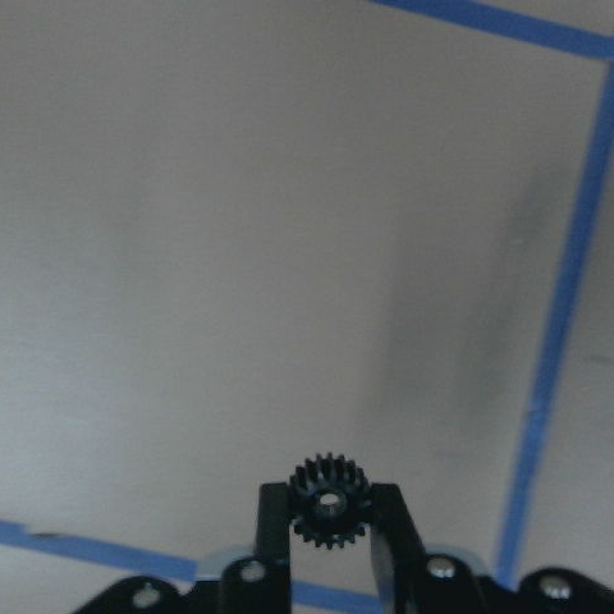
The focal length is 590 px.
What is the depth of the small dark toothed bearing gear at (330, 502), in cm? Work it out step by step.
True size ≈ 2.3 cm
Edges: (325, 457), (335, 544)
Size in pixels = sqrt((335 - 325)^2 + (544 - 457)^2) = 88 px
Distance from the camera = focal length * true size / size in pixels = 590 * 2.3 / 88 = 15.4 cm
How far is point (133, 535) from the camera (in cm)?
23.6
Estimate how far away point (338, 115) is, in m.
0.23
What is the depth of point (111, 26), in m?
0.22
